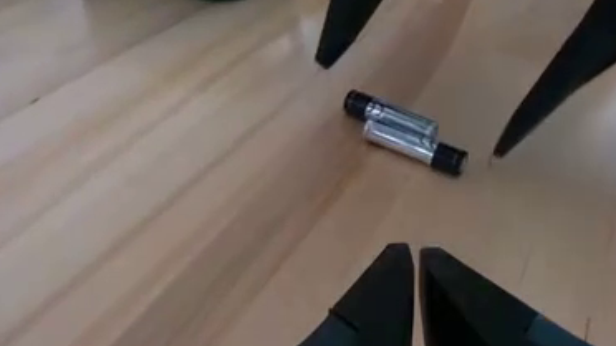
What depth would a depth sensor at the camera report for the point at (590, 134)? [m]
0.231 meters.

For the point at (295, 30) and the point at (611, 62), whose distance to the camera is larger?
The point at (295, 30).

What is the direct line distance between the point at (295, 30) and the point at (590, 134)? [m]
0.168 meters.

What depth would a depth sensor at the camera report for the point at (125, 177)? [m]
0.207 meters.

